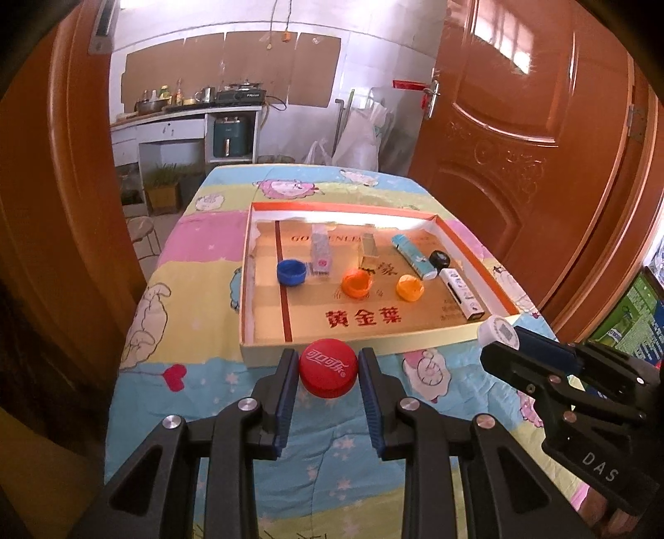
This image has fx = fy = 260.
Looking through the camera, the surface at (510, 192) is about 558 mm away.
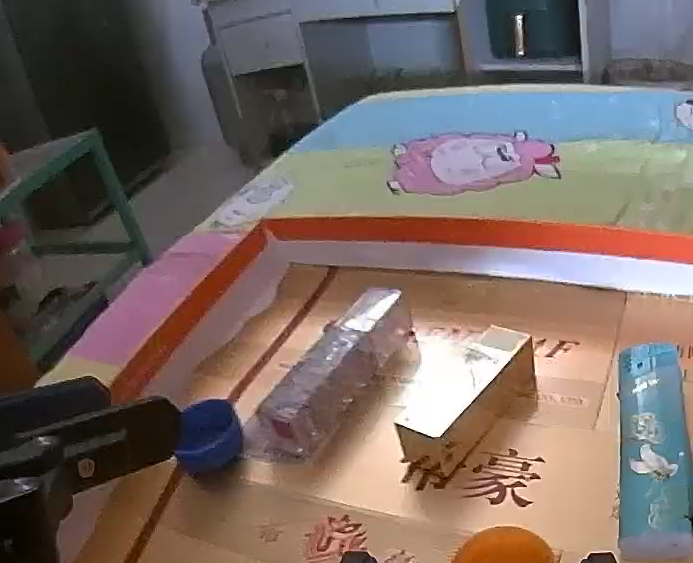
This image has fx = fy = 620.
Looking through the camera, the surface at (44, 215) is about 2495 mm away.
